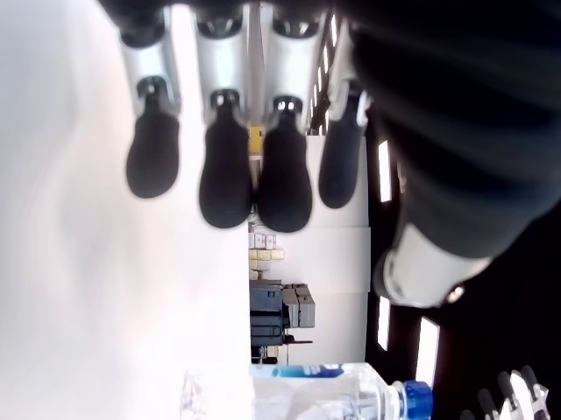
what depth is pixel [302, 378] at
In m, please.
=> 0.170 m
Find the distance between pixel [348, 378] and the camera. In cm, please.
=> 16.7 cm
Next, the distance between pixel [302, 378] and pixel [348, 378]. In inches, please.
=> 0.9 in
